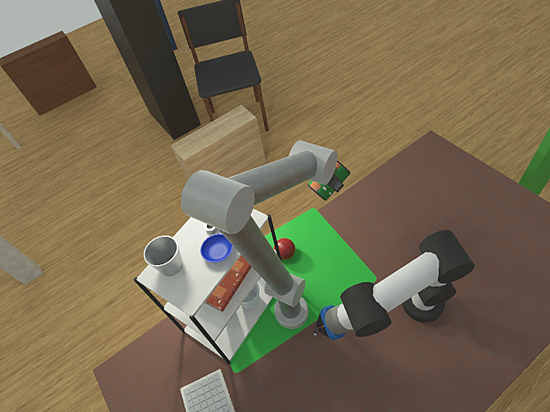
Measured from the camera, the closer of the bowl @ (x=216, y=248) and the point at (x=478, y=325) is the bowl @ (x=216, y=248).
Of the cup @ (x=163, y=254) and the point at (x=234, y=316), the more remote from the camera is the point at (x=234, y=316).
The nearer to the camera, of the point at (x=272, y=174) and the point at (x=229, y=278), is the point at (x=272, y=174).
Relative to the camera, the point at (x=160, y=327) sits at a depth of 1309 mm.
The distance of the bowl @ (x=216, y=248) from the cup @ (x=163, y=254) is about 133 mm.
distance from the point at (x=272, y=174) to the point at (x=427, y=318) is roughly 755 mm
